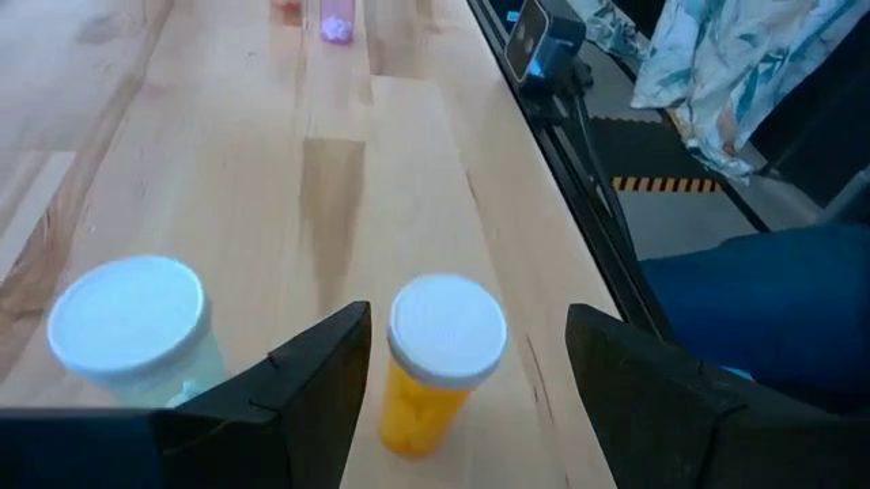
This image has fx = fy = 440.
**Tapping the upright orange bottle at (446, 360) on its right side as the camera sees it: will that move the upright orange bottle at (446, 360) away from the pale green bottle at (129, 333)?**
No

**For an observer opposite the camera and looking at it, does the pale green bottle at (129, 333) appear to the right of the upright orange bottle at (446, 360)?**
Yes

